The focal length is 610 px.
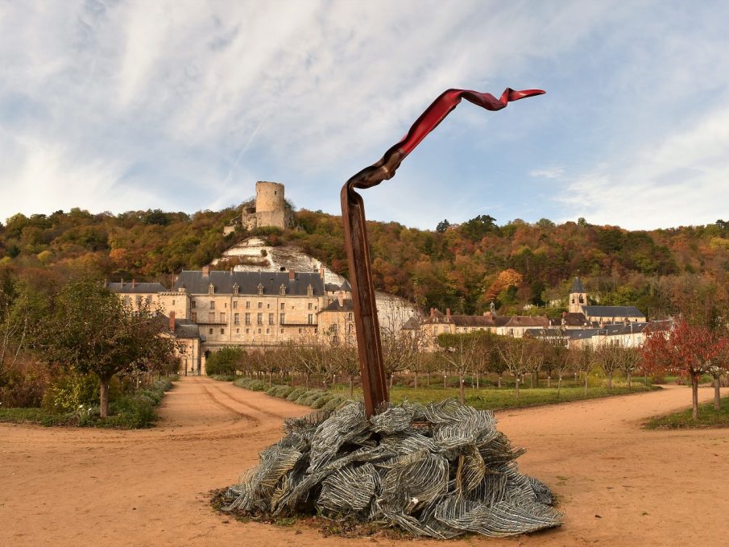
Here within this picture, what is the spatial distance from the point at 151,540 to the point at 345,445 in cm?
253

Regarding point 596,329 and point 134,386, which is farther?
point 596,329

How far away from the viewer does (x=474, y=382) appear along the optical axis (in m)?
39.6

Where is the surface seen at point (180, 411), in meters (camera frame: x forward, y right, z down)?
(22.64, -6.91, 5.19)

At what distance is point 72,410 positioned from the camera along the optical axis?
59.3ft

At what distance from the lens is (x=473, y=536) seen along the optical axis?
21.8 feet

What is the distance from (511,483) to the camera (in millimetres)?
7502

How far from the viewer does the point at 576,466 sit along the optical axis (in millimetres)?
10748

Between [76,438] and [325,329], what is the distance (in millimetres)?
58435

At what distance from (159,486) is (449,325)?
66978 mm

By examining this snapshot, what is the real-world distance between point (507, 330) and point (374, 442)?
235ft

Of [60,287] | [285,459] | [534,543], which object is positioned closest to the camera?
[534,543]

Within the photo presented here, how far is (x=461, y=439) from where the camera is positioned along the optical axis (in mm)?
7251

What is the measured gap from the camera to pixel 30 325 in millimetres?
19288

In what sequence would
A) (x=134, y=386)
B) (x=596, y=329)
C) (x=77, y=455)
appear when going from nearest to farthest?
(x=77, y=455) < (x=134, y=386) < (x=596, y=329)

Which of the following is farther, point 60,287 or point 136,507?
point 60,287

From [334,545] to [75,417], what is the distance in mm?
13682

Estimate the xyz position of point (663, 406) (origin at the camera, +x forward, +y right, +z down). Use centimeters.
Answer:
(2359, 1147, 511)

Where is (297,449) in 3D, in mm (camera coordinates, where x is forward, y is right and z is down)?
(7925, -877, 2302)

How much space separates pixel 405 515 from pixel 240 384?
36.9 metres

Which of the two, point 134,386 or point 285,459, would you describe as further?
point 134,386

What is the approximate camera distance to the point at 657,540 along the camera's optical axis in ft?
20.3

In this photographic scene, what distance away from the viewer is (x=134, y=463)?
11250mm
